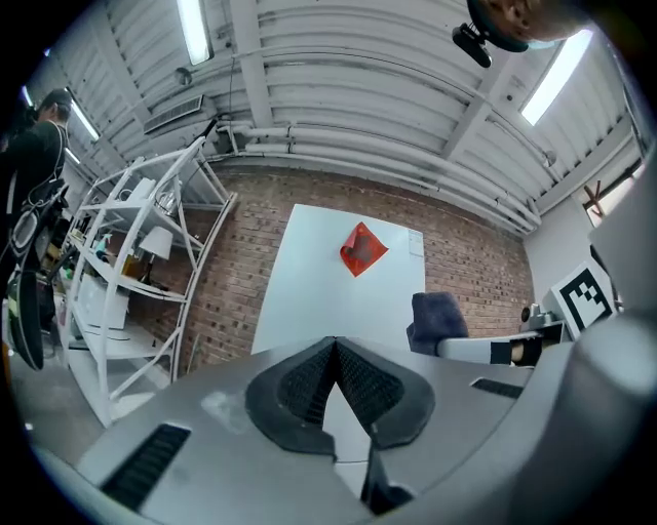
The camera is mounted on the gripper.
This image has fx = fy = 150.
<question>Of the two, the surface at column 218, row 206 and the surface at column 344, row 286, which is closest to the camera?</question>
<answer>the surface at column 344, row 286</answer>
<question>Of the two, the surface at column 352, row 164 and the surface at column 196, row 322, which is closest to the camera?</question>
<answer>the surface at column 196, row 322</answer>
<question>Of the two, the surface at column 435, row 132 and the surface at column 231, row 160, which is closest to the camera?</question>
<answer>the surface at column 435, row 132</answer>
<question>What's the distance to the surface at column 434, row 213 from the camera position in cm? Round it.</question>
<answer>approx. 142 centimeters</answer>
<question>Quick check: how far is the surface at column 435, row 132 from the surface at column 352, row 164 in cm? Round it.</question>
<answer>approx. 95 centimeters</answer>
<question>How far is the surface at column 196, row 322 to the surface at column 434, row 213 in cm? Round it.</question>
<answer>approx. 235 centimeters</answer>
